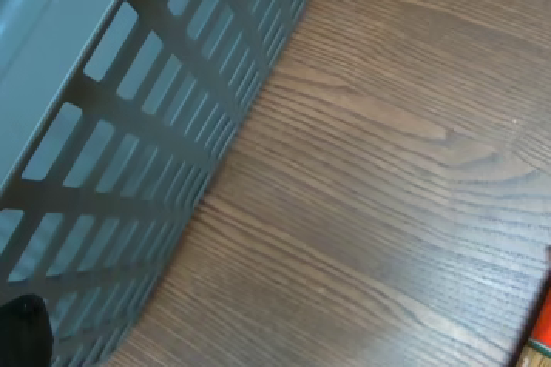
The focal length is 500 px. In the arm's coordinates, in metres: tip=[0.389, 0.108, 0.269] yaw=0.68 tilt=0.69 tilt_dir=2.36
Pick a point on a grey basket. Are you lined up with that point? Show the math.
Grey basket: at (56, 6)
Going straight down, the gripper lands at: (342, 280)
Offset right in the picture ≈ -0.059 m
Offset up in the picture ≈ 0.070 m
Picture right, in the arm's axes = (cos(yaw), sin(yaw)) = (cos(0.68), sin(0.68)) = (0.778, 0.629)
Picture up, in the arm's axes = (-sin(yaw), cos(yaw)) = (-0.629, 0.778)
Move = offset right × picture right + offset up × picture up = -0.059 × (0.778, 0.629) + 0.070 × (-0.629, 0.778) = (-0.090, 0.017) m
Goal = tip + move = (0.389, 0.108) + (-0.090, 0.017) = (0.299, 0.125) m
Length of the move = √((-0.090)² + 0.017²) = 0.092 m
Lined up (within 0.02 m)? 0.092 ≥ 0.02, so no
